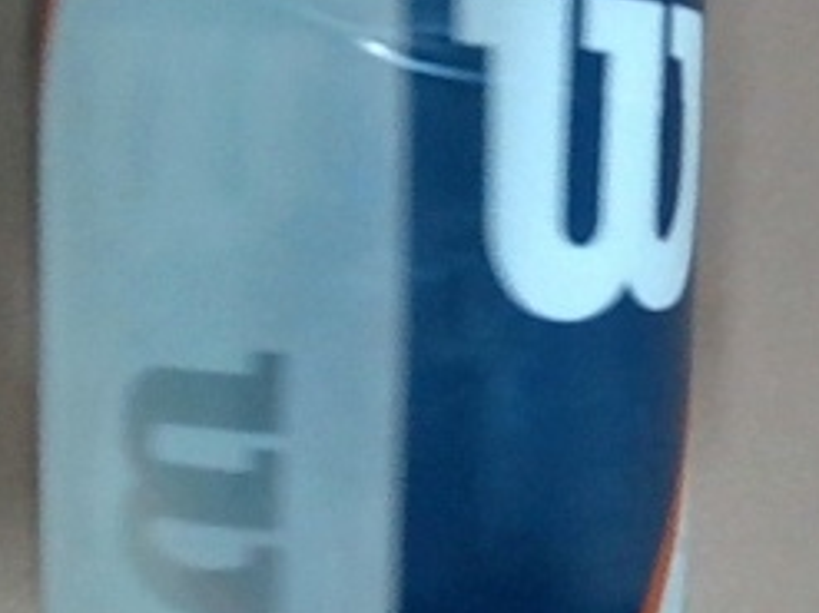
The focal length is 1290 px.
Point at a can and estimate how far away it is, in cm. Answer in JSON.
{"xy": [376, 389], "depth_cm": 10.9}
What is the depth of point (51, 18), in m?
0.118
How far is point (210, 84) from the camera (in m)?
0.108
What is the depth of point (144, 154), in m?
0.111
